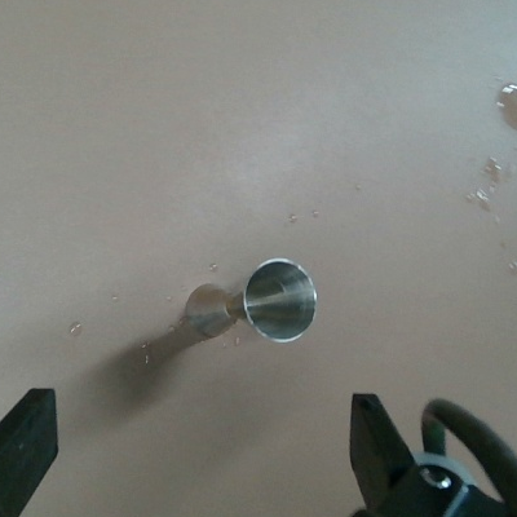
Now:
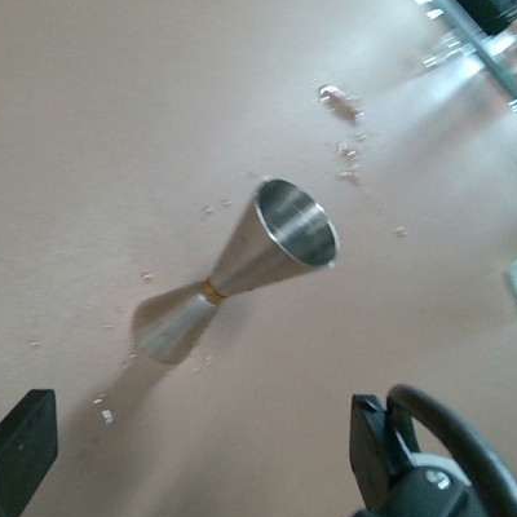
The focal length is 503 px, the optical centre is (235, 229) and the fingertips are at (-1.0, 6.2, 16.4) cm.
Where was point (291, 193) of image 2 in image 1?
[282, 273]
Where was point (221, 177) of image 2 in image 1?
[320, 187]
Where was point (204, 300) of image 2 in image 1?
[226, 312]
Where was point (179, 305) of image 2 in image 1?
[213, 304]
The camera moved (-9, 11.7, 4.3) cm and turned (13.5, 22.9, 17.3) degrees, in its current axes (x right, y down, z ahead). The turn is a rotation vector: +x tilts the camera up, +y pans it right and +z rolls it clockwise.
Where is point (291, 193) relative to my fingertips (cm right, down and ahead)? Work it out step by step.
In image 1: (282, 273)
Lens distortion: small
With the camera's turn undone = (282, 273) rotated by (-13.5, -22.9, -17.3) degrees = (107, 416)
Shift in y = 416 - 193 = 223 px
Pixels from centre = 416 - 229 = 187 px
Depth = (focal length * move down - pixels from centre * move ahead) / shift = (503 * 11.7 - 187 * 4.3) / 223 = (5885.1 - 804.1) / 223 = 5081 / 223 = 22.8 cm
Right of the camera = (x - centre x) * depth / focal length = (291 - 235) * 22.8 / 503 = 2.5 cm
Down from the camera = (y - centre y) * depth / focal length = (193 - 229) * 22.8 / 503 = -1.6 cm
From the fingertips = (right, down, depth) - fingertips = (2.5, -1.6, 22.8) - (-1.0, 6.2, 16.4) = (3.5, -7.8, 6.4) cm
Between the fingers? no
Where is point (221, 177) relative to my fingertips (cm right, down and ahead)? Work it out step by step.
In image 1: (320, 187)
Lens distortion: small
With the camera's turn undone = (320, 187) rotated by (-13.5, -22.9, -17.3) degrees = (120, 313)
Shift in y = 313 - 177 = 136 px
Pixels from centre = 313 - 229 = 84 px
Depth = (focal length * move down - pixels from centre * move ahead) / shift = (503 * 11.7 - 84 * 4.3) / 136 = (5885.1 - 361.2) / 136 = 5523.9 / 136 = 40.6 cm
Right of the camera = (x - centre x) * depth / focal length = (221 - 235) * 40.6 / 503 = -1.1 cm
Down from the camera = (y - centre y) * depth / focal length = (177 - 229) * 40.6 / 503 = -4.2 cm
From the fingertips = (right, down, depth) - fingertips = (-1.1, -4.2, 40.6) - (-1.0, 6.2, 16.4) = (-0.1, -10.4, 24.2) cm
Between the fingers? no
